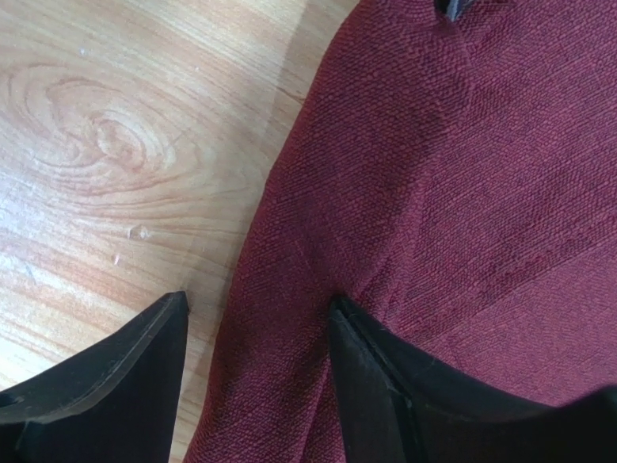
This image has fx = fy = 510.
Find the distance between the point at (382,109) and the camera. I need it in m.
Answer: Maybe 0.145 m.
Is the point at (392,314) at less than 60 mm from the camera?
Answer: no
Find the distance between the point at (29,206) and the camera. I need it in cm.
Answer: 13.2 cm or so.
